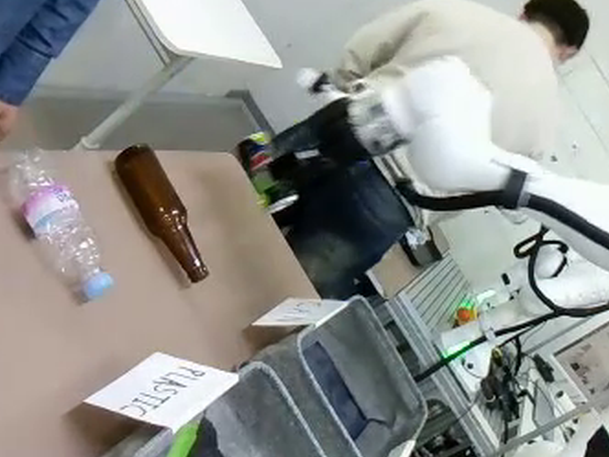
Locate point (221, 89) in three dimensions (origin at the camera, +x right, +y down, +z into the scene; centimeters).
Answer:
(-44.7, -74.3, 347.9)

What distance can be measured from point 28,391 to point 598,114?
3.26 m

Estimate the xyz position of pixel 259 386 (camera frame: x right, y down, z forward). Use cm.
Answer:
(-5.0, 17.0, 70.6)

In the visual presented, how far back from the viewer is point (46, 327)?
0.61 meters

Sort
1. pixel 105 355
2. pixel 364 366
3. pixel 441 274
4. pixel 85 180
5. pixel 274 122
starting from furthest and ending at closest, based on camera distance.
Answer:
pixel 274 122
pixel 441 274
pixel 364 366
pixel 85 180
pixel 105 355

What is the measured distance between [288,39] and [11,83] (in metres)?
2.83

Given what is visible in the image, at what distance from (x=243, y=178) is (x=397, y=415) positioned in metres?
0.48

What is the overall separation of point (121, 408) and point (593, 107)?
321.1 cm

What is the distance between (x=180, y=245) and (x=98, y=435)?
0.30 metres

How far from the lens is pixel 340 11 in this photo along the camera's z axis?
3.51m

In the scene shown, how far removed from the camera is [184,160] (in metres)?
1.03

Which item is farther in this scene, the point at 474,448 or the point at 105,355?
the point at 474,448

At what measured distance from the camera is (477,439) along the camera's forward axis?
2.02 metres

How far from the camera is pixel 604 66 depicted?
3.13 m

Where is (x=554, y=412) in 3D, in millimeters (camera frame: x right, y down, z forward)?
(1008, 733, 2481)

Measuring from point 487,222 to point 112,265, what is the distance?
2.80m

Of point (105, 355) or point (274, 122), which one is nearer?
point (105, 355)

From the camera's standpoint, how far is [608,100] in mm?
3156

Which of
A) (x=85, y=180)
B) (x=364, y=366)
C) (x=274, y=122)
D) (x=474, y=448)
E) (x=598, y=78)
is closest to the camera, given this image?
(x=85, y=180)

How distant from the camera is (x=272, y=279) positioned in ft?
3.45

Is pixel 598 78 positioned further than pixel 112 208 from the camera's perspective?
Yes

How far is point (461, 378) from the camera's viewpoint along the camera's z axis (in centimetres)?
201.8

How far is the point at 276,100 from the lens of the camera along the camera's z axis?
3627 millimetres
